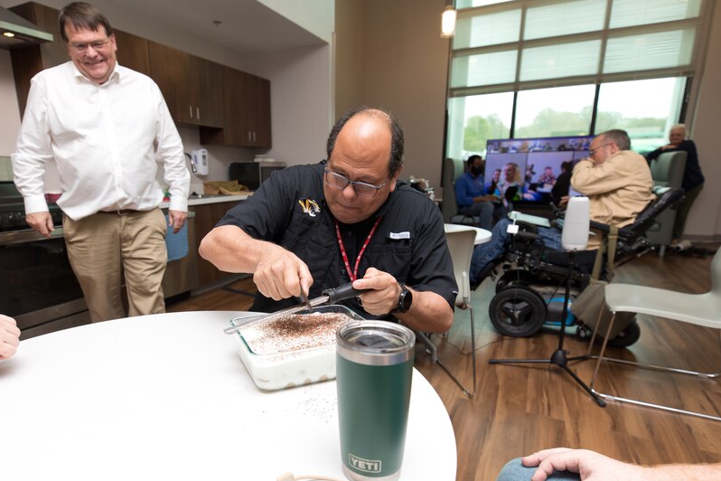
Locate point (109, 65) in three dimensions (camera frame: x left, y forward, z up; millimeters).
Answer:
(1175, 1951, 810)

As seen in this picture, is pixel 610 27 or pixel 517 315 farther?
pixel 610 27

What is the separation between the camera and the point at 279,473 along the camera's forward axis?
20.6 inches

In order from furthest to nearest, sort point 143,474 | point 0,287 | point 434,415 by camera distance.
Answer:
1. point 0,287
2. point 434,415
3. point 143,474

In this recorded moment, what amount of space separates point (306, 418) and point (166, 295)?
322 centimetres

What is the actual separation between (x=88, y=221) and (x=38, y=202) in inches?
9.1

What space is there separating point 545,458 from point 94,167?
6.84 feet

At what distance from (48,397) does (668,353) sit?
3445mm

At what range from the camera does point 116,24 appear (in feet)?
11.8

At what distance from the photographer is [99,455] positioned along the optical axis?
1.74 feet

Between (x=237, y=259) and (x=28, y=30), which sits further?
(x=28, y=30)

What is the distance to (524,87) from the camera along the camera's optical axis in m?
7.80

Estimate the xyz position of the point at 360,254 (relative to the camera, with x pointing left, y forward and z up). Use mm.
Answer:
(7, 1327, -47)

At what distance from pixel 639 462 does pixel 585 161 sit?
2663 mm

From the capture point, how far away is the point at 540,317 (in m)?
3.10

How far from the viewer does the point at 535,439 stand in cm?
193

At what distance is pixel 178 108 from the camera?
153 inches

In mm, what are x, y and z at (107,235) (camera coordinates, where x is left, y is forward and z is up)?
(1260, 2008, 24)

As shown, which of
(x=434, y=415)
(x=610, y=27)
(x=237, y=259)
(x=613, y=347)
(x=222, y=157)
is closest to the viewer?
(x=434, y=415)

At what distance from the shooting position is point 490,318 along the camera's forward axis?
3316 mm

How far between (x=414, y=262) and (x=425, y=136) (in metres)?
6.99

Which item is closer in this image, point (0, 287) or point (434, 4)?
point (0, 287)

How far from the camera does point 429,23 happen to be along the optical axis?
25.4ft
